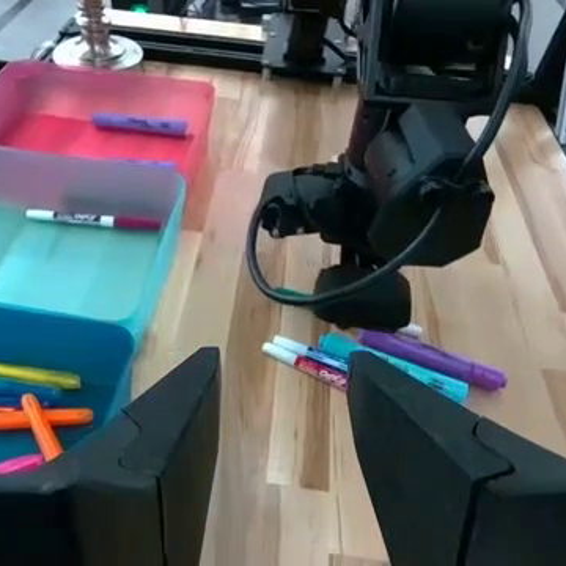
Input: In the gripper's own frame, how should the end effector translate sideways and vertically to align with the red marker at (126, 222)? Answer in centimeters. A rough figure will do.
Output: Move the gripper 13cm to the left and 6cm down.
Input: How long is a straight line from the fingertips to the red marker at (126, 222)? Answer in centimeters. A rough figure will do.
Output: Close to 43cm.
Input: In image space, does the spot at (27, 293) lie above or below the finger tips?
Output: In the picture, the spot at (27, 293) is above the finger tips.
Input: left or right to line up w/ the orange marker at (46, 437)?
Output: left
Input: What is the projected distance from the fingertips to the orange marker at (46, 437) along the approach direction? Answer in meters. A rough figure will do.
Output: 0.20m more.
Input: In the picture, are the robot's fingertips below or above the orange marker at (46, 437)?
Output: The robot's fingertips appear above the orange marker at (46, 437) in the picture.
